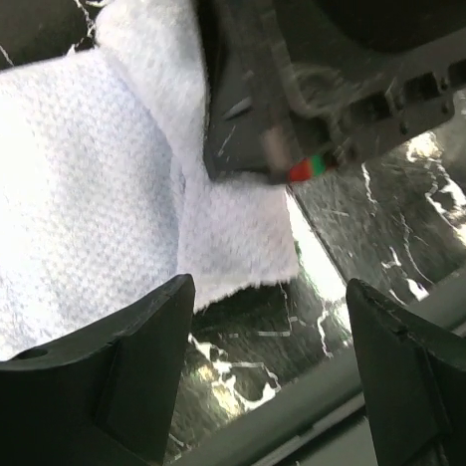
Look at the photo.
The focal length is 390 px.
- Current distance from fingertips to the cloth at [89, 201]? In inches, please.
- About 3.7 inches.
